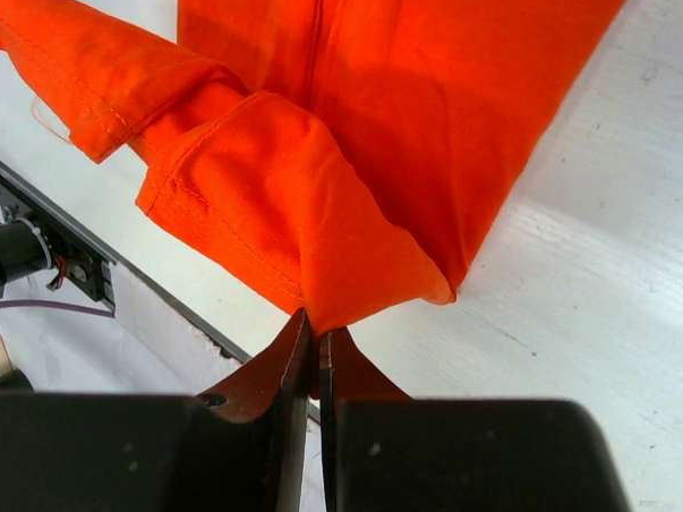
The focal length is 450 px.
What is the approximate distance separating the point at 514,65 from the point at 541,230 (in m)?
0.07

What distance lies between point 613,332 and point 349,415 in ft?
0.68

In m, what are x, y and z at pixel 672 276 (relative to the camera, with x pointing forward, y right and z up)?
(0.176, 0.132, -0.008)

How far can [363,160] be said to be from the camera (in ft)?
0.74

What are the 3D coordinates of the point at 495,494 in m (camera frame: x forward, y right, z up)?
(0.028, 0.010, -0.016)

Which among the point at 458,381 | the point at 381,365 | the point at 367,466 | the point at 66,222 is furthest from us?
the point at 66,222

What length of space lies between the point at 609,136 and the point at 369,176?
4.16 inches

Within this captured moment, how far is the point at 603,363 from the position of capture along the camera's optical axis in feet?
0.68

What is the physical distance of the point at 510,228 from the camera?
206mm

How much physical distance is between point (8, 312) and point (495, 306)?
881mm

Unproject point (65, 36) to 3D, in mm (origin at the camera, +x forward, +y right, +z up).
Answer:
(169, -106, 84)

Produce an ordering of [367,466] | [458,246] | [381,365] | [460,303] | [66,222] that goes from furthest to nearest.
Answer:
[66,222], [381,365], [460,303], [458,246], [367,466]

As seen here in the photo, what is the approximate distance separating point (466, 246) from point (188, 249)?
239mm

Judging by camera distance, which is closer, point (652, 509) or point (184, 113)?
point (184, 113)

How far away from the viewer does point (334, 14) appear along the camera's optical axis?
0.20 metres

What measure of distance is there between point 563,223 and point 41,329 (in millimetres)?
799

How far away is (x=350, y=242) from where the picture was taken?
14.4cm

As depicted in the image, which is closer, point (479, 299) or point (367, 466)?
point (367, 466)

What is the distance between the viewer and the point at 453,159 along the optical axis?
20.1 centimetres

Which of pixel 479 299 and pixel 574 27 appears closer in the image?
pixel 574 27

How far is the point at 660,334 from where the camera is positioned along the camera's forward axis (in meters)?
0.19

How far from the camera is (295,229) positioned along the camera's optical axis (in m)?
0.15

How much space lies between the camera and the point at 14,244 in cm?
47.4
